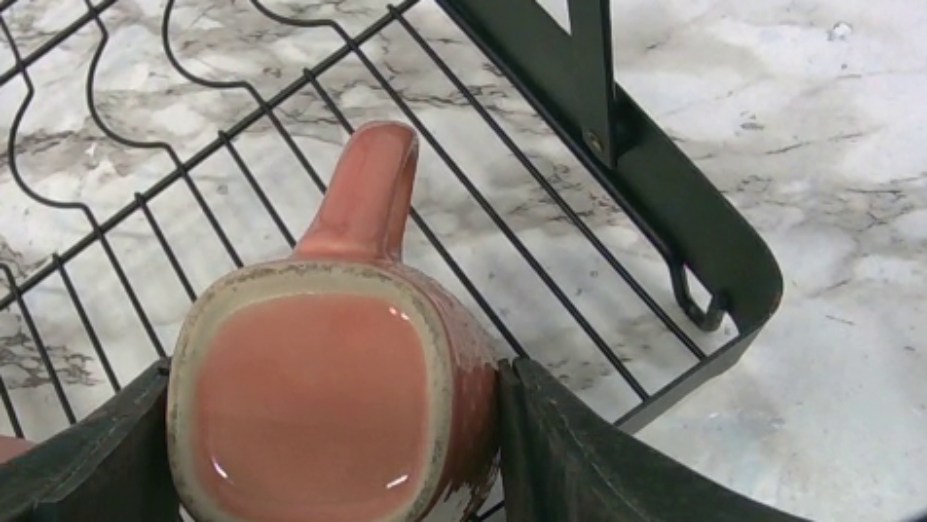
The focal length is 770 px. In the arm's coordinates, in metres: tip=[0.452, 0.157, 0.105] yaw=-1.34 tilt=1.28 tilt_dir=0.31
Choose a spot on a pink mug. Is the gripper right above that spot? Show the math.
Pink mug: at (332, 423)
Where the gripper would land: (357, 382)
Error right in the picture ≈ 0.007 m (measured in the arm's xy plane; from this camera angle, the point appears left of the landing spot)
Error up in the picture ≈ -0.016 m
Picture right, in the arm's axes = (cos(yaw), sin(yaw)) = (cos(-1.34), sin(-1.34)) = (0.229, -0.973)
Picture up, in the arm's axes = (-sin(yaw), cos(yaw)) = (0.973, 0.229)
Move = error right * picture right + error up * picture up = 0.007 * (0.229, -0.973) + (-0.016) * (0.973, 0.229) = (-0.014, -0.010) m
New position = tip + move = (0.452, 0.157) + (-0.014, -0.010) = (0.438, 0.147) m
Length of the move = sqrt((-0.014)^2 + (-0.010)^2) = 0.017 m
Lined up (within 0.02 m)? 0.017 < 0.02, so yes
